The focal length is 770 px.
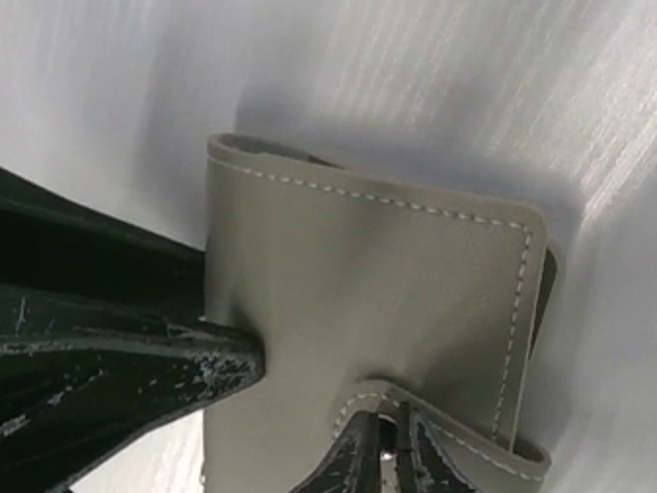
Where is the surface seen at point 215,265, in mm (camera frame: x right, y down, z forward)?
(-24, 5, 172)

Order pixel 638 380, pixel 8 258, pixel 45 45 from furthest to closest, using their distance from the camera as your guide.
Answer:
pixel 45 45, pixel 8 258, pixel 638 380

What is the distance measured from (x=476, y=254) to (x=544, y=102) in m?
0.029

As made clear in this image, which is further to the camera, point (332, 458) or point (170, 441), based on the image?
point (170, 441)

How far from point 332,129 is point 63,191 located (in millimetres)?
93

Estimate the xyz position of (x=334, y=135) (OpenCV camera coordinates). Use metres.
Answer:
(0.002, -0.023, 0.163)

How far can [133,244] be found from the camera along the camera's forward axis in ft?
0.557

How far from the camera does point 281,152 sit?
171 mm

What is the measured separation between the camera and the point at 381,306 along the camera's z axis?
14.9 centimetres

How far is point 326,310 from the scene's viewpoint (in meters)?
0.157

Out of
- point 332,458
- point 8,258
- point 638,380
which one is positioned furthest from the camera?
point 8,258

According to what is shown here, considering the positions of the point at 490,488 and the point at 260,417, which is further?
the point at 260,417

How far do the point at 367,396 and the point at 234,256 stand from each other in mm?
41

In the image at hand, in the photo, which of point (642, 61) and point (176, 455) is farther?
point (176, 455)

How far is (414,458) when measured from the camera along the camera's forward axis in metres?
0.111

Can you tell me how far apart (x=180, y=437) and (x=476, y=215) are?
12.5cm

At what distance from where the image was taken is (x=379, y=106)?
15.5 cm

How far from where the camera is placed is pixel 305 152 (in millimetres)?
168

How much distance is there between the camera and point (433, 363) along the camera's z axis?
0.146 m

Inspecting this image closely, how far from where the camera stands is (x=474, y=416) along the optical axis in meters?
0.144

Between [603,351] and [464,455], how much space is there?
1.32 inches

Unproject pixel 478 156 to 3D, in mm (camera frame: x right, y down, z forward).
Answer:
(29, -17, 145)

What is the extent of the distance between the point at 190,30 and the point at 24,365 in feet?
0.269
